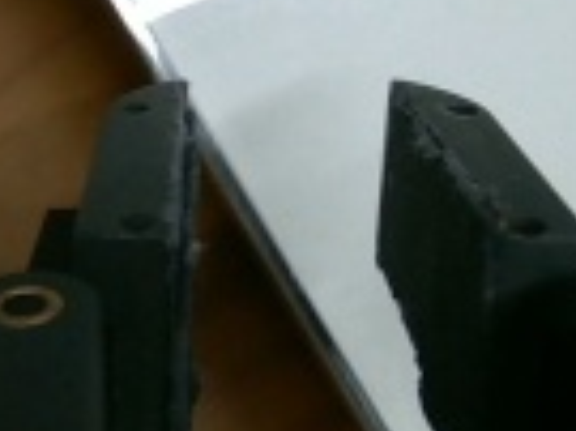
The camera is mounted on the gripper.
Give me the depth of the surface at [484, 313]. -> Approx. 7.8 centimeters
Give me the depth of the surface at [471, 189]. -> Approx. 8.2 centimeters
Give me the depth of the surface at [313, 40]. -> Approx. 15.5 centimeters
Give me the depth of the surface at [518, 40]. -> Approx. 17.2 centimeters
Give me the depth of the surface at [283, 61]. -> Approx. 15.2 centimeters
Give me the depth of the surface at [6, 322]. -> Approx. 6.8 centimeters
